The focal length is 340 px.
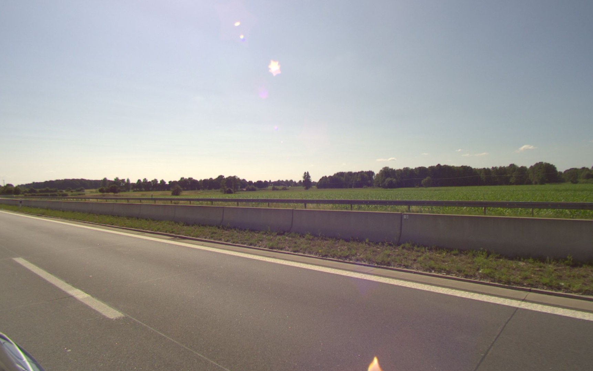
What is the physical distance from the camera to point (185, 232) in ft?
40.8

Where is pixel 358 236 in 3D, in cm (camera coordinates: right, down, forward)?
(158, 125, 876)

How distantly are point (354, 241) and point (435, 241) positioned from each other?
195 cm

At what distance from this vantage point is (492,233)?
6.84 metres

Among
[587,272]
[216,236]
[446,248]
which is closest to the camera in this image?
[587,272]

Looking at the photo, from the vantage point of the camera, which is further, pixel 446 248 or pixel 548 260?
pixel 446 248

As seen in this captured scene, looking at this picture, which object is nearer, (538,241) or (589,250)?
(589,250)

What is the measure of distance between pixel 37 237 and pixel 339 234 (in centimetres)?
1086

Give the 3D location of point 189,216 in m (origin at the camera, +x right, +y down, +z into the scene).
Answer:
(-4.44, 1.27, 14.30)

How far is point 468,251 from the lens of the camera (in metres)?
6.97

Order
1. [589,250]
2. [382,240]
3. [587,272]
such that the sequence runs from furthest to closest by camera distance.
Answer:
[382,240] → [589,250] → [587,272]

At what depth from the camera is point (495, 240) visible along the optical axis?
6805 millimetres

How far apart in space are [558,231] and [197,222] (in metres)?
11.5

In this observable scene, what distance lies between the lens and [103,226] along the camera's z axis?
16.7 meters

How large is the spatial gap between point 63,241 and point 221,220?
5.04m

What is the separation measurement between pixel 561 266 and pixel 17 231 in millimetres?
18643

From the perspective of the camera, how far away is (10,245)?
10373 mm

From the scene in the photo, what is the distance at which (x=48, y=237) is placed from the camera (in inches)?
485

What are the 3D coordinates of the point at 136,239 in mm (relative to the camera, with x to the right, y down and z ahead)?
(-5353, 1752, 11518)

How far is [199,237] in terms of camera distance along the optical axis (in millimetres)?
11503

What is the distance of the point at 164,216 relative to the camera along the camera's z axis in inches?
617

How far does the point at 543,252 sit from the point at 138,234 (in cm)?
1278

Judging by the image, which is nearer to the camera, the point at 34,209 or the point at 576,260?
the point at 576,260
